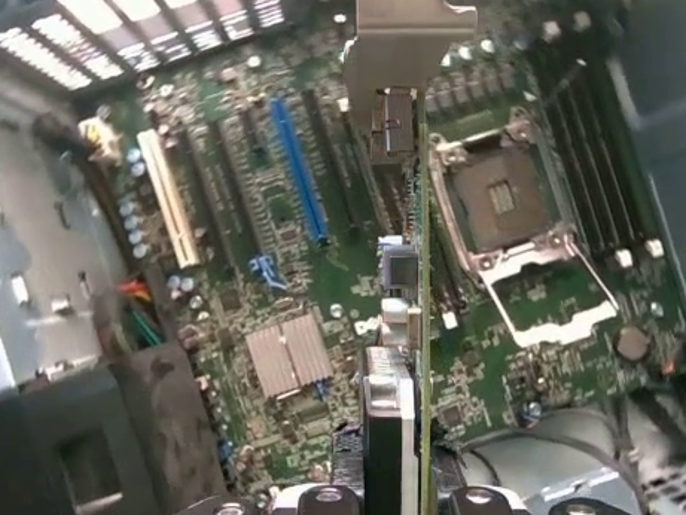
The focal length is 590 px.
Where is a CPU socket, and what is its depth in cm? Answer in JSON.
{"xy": [500, 188], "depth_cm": 37.0}
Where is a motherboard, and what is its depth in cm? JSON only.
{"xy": [265, 206], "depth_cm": 36.9}
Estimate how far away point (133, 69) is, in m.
0.355
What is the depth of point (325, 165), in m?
0.368
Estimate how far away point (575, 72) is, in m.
0.369
